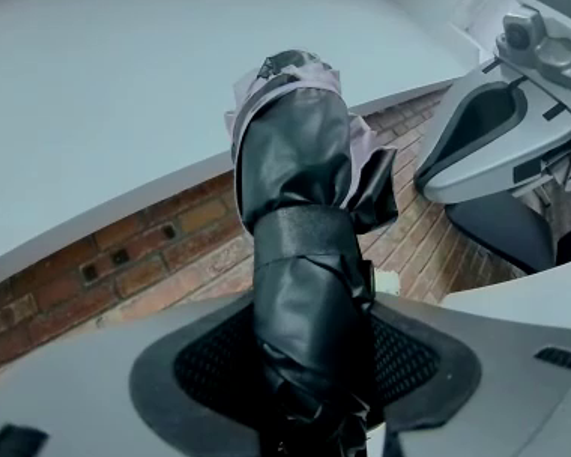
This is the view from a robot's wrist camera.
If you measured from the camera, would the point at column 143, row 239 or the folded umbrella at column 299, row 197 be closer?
Depth-wise, of the point at column 143, row 239 and the folded umbrella at column 299, row 197, the nearer is the folded umbrella at column 299, row 197.

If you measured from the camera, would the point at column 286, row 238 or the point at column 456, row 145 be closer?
Depth-wise, of the point at column 286, row 238 and the point at column 456, row 145, the nearer is the point at column 286, row 238.

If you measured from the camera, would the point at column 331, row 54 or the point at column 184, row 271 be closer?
Depth-wise, of the point at column 331, row 54 and the point at column 184, row 271, the nearer is the point at column 184, row 271.

